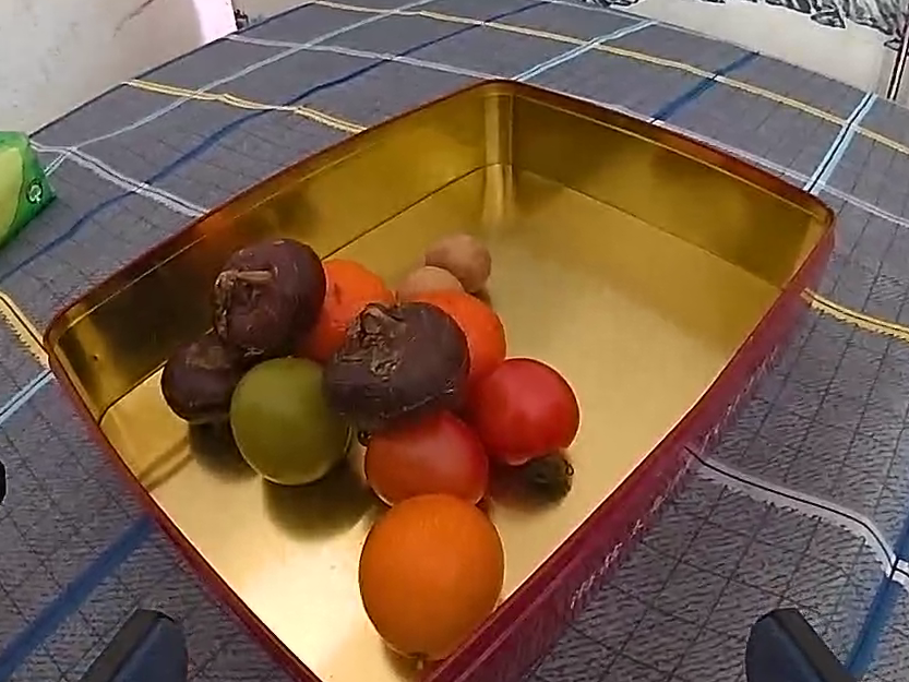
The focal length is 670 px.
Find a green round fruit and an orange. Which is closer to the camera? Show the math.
Green round fruit: at (286, 431), depth ≈ 18.7 cm
Orange: at (431, 554), depth ≈ 15.5 cm
Comparison: 15.5 < 18.7
Closer to the camera: orange
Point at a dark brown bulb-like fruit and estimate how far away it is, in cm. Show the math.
Position in the image: (267, 292)
Edges: (242, 350), (293, 240)
Apparent size = √((293 - 242)² + (350 - 240)²) = 121 px
Actual size ≈ 3.7 cm
Distance = focal length · actual size / apparent size = 670 · 3.7 / 121 = 20.5 cm
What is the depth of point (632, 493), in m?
0.147
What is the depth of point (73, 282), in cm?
27.8
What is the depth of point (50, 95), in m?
0.826
